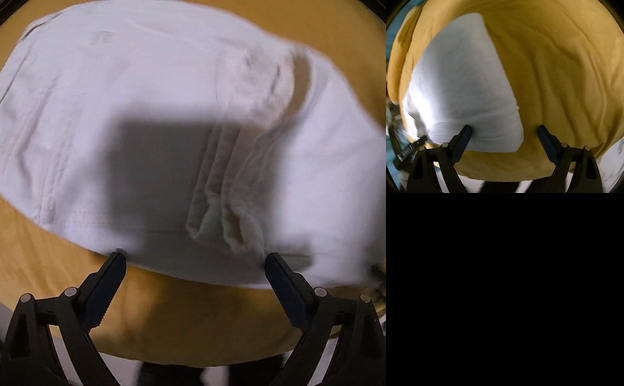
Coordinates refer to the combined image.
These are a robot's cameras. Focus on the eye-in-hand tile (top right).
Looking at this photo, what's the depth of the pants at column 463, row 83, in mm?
106 millimetres.

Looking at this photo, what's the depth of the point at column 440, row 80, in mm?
111 millimetres.

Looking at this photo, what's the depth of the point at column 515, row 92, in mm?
121 millimetres.

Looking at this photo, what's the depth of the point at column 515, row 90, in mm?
121 millimetres.

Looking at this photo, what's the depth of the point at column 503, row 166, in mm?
143 millimetres.

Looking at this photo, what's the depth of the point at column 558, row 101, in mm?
114 millimetres.

